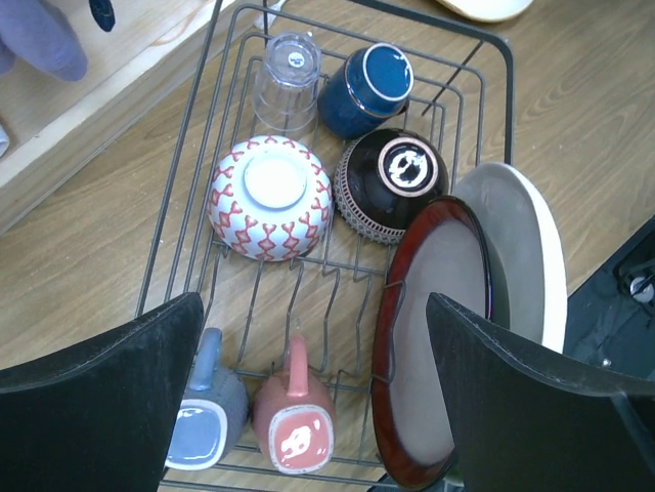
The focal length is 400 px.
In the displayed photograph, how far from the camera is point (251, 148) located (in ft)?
1.101

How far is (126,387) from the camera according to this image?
0.095 m

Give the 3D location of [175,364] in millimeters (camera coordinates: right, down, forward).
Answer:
(-48, 35, 125)

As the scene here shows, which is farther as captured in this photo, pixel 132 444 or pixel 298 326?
pixel 298 326

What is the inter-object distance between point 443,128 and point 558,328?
0.319 meters

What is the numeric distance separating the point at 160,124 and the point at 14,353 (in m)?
0.241

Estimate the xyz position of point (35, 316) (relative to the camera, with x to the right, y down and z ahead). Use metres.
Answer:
(-0.257, 0.057, 0.345)

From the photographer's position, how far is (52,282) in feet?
1.155

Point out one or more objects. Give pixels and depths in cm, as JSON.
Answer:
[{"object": "grey mug", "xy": [205, 415], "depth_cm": 25.5}, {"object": "cream plate", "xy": [527, 256], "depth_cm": 20.5}, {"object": "dark red-rimmed plate", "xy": [411, 338], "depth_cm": 33.8}, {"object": "dark bowl", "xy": [395, 185], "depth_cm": 33.6}, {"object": "red mug", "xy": [295, 420], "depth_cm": 26.2}, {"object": "blue cup", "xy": [363, 90], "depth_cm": 33.0}]

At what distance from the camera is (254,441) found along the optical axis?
14.03 inches

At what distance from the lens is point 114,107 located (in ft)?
1.140

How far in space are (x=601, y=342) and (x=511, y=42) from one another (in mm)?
372

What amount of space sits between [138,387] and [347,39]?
0.449 m

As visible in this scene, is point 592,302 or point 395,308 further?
point 592,302

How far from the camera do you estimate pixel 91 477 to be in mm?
82

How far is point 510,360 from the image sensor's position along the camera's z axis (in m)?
0.083

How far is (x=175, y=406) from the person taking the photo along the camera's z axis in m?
0.125

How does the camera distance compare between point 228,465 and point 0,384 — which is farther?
point 228,465
